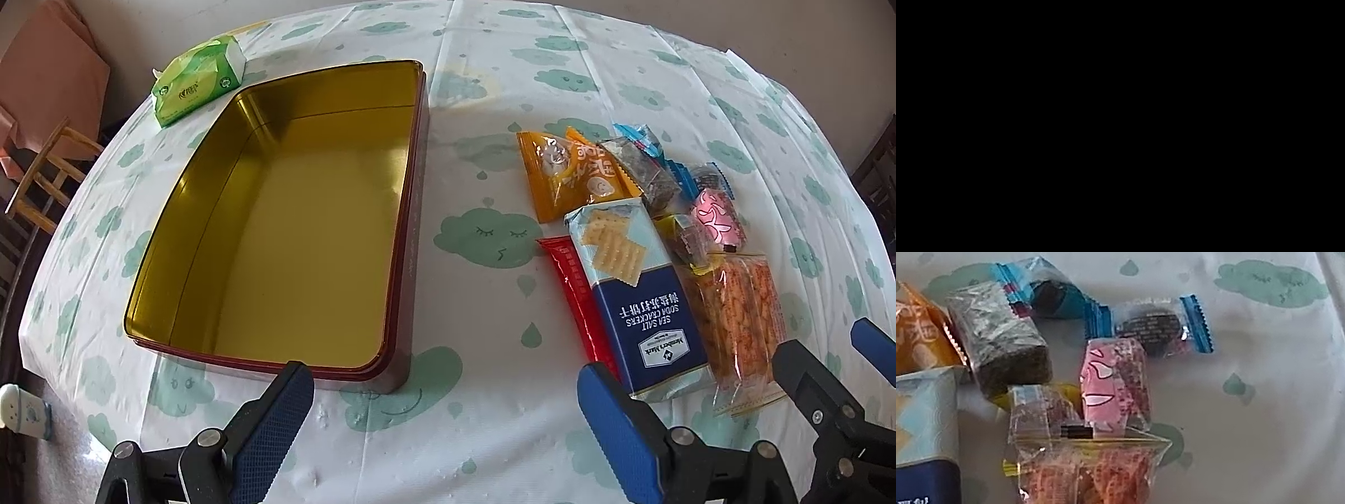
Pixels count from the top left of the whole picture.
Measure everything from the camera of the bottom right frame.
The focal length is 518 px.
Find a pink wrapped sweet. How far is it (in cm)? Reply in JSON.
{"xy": [1116, 383], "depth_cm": 20.9}
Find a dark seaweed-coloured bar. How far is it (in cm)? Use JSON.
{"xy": [1003, 347], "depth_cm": 23.0}
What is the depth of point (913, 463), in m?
0.19
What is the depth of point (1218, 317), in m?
0.28
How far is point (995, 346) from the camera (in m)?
0.23
